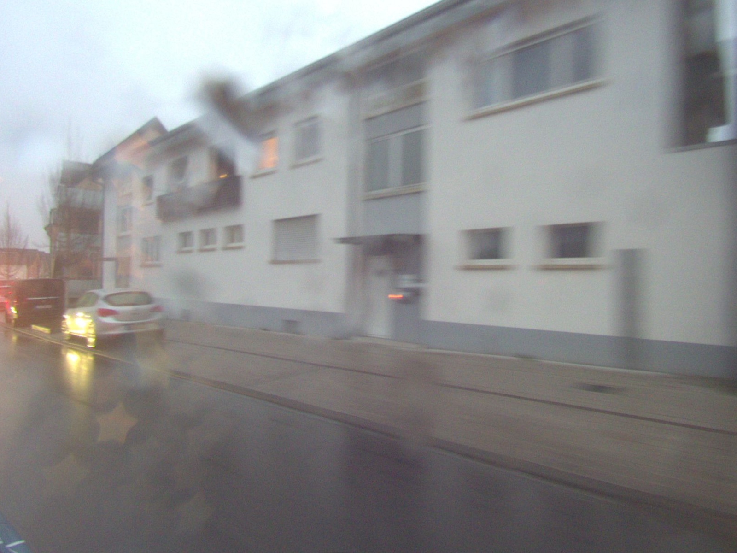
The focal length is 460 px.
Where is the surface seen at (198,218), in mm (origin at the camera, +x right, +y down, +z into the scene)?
(-6488, -2138, 17173)

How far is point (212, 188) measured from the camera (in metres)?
17.0

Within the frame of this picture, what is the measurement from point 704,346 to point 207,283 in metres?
14.6

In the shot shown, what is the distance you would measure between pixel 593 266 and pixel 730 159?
7.67 feet

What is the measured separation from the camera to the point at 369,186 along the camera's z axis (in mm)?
11915

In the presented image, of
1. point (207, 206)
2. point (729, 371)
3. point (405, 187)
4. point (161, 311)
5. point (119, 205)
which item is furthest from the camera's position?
point (119, 205)

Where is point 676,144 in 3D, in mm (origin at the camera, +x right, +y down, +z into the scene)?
(4749, -1975, 7379)

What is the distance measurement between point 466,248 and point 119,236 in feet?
64.1

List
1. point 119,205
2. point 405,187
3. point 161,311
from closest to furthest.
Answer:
point 405,187
point 161,311
point 119,205

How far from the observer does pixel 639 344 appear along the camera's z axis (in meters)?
7.65

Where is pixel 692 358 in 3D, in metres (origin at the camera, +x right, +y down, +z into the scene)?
(4.87, 1.20, 7.24)

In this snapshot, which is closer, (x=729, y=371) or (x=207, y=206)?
(x=729, y=371)

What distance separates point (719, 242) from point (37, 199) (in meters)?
19.6

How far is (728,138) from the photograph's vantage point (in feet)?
22.8

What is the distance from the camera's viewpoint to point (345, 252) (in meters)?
12.0

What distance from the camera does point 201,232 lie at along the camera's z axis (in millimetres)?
17257

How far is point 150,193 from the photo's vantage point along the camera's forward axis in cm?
2113

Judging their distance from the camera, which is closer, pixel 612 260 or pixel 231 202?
pixel 612 260

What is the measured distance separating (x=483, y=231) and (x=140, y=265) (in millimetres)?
17095

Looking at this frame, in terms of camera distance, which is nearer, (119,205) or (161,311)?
(161,311)

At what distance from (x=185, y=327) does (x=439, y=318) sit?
32.1ft

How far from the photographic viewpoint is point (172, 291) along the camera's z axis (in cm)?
1860

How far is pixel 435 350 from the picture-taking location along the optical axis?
33.0ft
